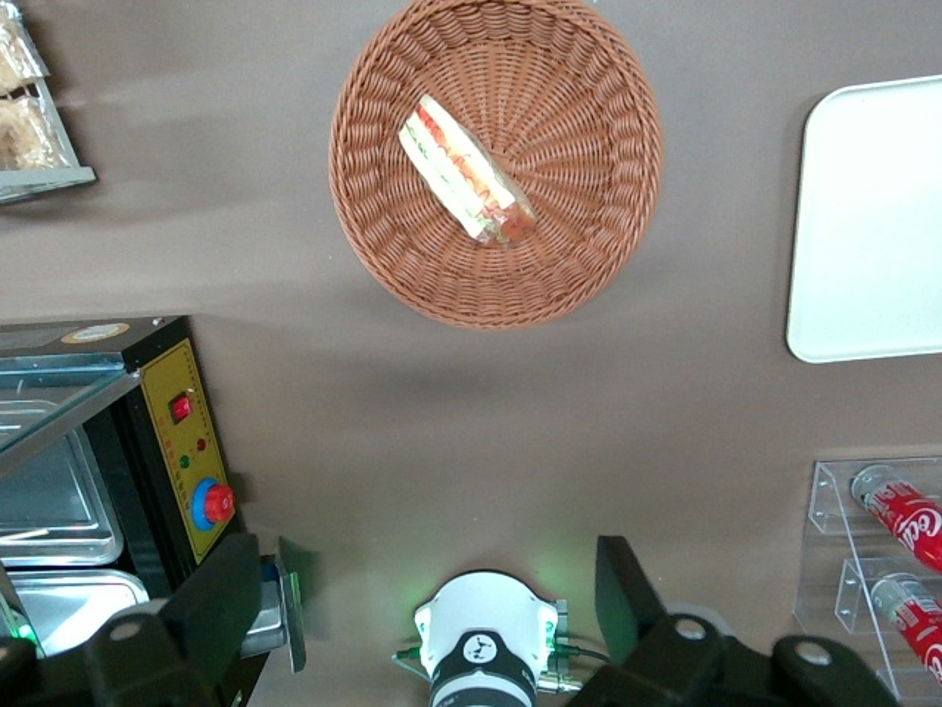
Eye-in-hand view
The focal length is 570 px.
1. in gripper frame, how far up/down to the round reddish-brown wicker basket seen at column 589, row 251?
up by 92 mm
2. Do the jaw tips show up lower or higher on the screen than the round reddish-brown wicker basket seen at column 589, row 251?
lower
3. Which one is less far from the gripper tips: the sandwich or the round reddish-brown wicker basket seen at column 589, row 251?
the sandwich
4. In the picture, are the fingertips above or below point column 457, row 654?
above
